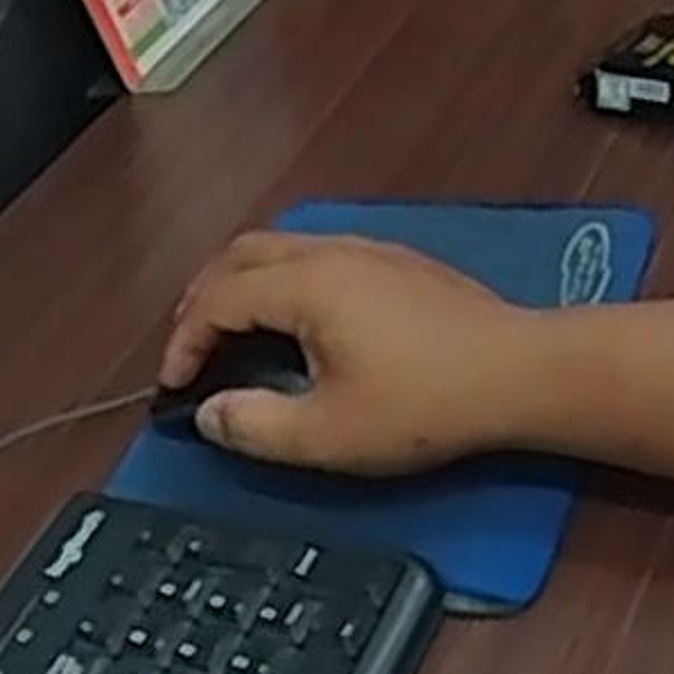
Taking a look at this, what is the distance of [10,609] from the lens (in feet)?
1.718

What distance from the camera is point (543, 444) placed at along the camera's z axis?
504 millimetres

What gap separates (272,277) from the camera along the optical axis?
1.762 feet

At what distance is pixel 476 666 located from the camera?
1.588 feet

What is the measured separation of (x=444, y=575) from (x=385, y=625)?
0.098 feet

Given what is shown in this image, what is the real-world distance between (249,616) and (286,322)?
101 mm

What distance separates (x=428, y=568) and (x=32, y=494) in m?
0.163

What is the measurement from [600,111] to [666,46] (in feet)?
0.145

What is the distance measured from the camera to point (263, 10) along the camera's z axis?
0.870 meters

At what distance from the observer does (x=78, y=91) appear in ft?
2.762

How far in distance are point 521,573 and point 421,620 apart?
0.037 metres

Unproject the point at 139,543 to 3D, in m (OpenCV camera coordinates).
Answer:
(-0.066, 0.069, 0.530)

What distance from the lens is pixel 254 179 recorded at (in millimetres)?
865

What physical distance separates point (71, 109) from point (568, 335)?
0.425 meters

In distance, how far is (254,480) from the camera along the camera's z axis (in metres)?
0.562

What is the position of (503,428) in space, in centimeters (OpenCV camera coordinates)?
(5.4, 3.0, 50.0)

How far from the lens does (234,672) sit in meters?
0.478

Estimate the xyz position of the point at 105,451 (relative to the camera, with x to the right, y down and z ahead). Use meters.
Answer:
(-0.087, 0.043, 0.592)
